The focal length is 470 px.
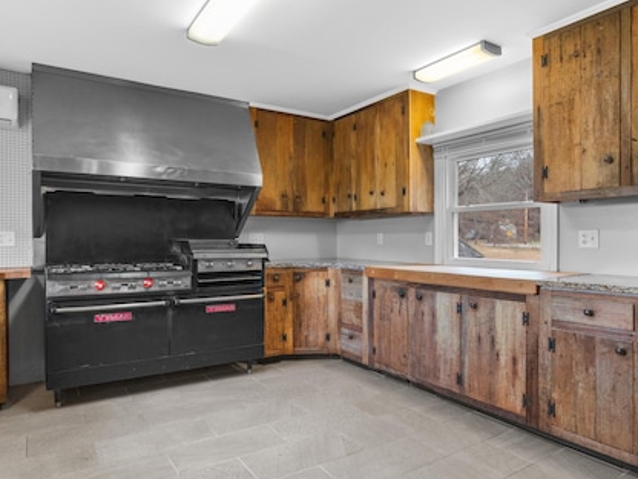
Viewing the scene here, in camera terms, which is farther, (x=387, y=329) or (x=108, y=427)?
(x=387, y=329)

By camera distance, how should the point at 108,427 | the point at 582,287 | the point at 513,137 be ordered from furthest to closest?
the point at 513,137 > the point at 108,427 > the point at 582,287

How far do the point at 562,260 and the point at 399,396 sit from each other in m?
1.47

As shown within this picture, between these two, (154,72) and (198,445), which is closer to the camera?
(198,445)

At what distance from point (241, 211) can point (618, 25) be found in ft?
10.4

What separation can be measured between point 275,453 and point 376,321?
160cm

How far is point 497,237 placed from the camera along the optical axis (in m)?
3.75

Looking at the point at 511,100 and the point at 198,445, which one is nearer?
the point at 198,445

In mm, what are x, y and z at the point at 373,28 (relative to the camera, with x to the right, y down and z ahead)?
(352, -1343, 3020)

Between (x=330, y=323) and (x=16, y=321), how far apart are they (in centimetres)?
254

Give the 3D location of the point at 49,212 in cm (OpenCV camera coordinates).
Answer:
(-207, -21, 377)

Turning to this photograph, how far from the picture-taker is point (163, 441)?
2687 mm

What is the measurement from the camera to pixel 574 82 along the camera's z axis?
2754mm

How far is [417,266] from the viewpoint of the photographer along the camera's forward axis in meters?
4.00

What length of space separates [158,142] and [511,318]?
9.47 ft

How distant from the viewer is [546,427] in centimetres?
256

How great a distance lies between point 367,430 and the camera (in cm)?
278

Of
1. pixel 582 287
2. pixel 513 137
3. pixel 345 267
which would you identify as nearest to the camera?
pixel 582 287

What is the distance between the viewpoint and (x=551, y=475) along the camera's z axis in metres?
2.23

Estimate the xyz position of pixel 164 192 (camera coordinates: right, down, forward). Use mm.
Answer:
(-1283, -390, 4039)

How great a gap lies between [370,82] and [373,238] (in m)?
1.61

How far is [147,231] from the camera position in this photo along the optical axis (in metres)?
4.12

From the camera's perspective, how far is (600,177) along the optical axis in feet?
8.60
